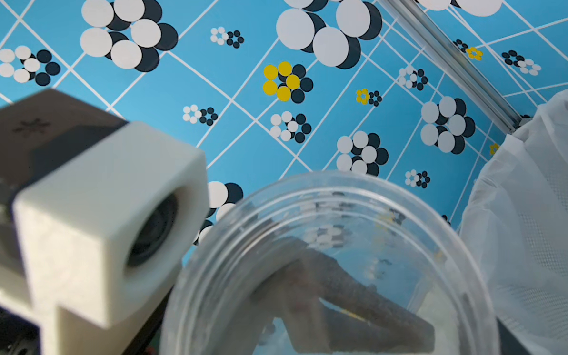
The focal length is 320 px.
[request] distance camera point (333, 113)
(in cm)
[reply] 62.8 centimeters.
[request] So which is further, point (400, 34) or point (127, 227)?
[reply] Point (400, 34).
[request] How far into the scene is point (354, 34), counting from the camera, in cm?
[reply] 61.6 centimeters.
